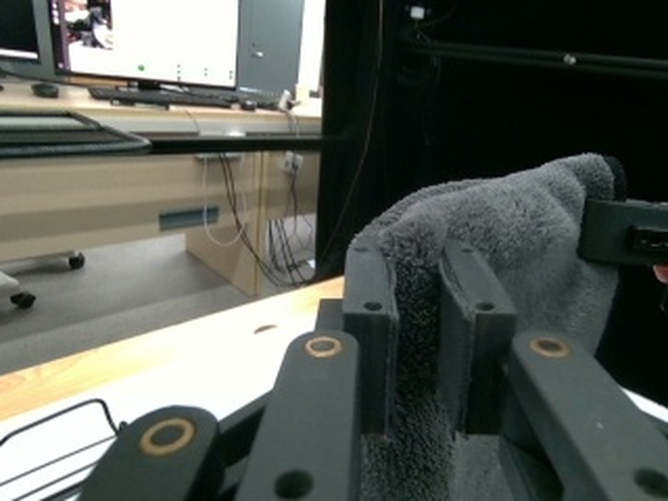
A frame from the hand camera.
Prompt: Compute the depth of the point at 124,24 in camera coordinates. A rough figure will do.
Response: Approximately 1.6 m

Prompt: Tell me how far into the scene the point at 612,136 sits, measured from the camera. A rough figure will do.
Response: Approximately 1.1 m

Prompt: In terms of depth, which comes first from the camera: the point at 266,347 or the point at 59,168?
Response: The point at 266,347

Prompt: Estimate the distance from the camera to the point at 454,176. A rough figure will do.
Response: Approximately 1.5 m

